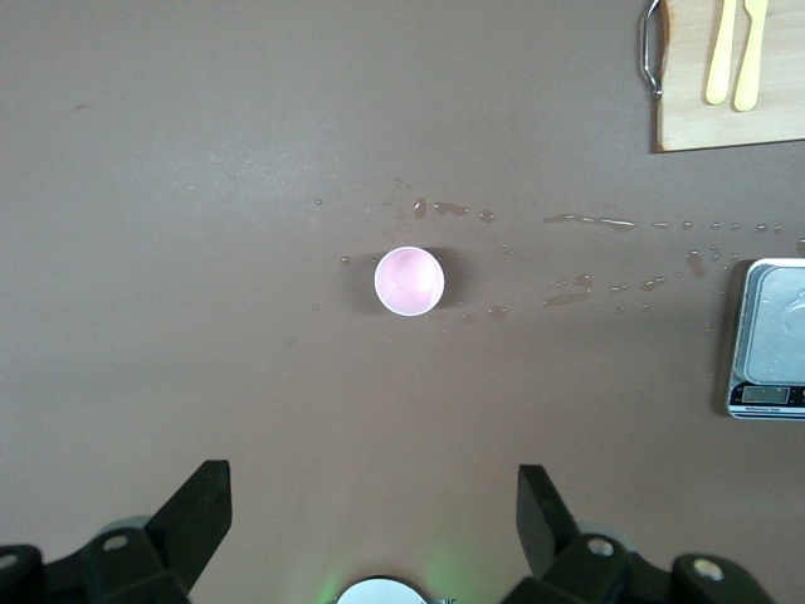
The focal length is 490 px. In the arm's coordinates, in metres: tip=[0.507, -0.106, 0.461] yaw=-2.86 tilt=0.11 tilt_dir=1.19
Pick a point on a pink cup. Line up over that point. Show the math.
Pink cup: at (409, 281)
Where the gripper would land: (420, 302)
Error right in the image ~ -0.012 m
Error up in the image ~ 0.022 m
Image right, in the arm's axes = (cos(yaw), sin(yaw)) = (cos(-2.86), sin(-2.86)) = (-0.961, -0.278)
Image up, in the arm's axes = (-sin(yaw), cos(yaw)) = (0.278, -0.961)
Move = error right * image right + error up * image up = -0.012 * (-0.961, -0.278) + 0.022 * (0.278, -0.961) = (0.018, -0.018) m
Target = tip + move = (0.507, -0.106) + (0.018, -0.018) = (0.525, -0.124) m
Distance to move = sqrt(0.018**2 + (-0.018)**2) = 0.025 m
Lined up before the move (within 0.02 m)? 0.025 >= 0.02, so no
